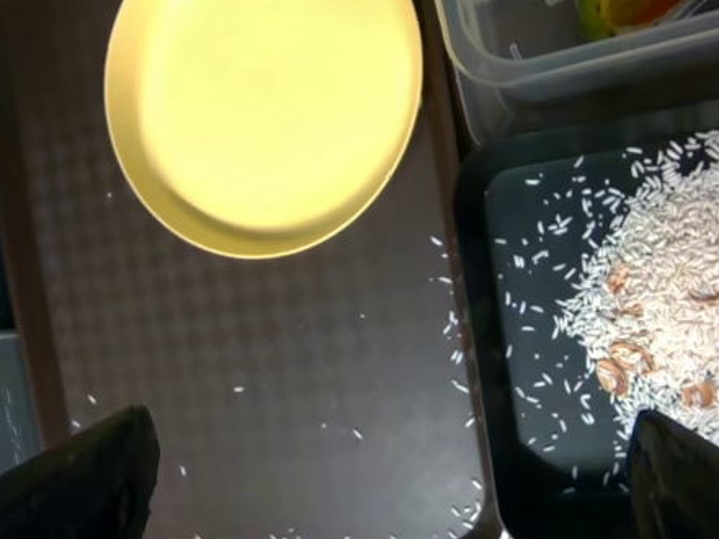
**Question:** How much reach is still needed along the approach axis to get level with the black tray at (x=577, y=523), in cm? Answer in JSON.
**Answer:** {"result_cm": 11.0}

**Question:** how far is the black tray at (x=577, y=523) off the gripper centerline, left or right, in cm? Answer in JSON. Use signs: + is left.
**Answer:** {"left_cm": -9.3}

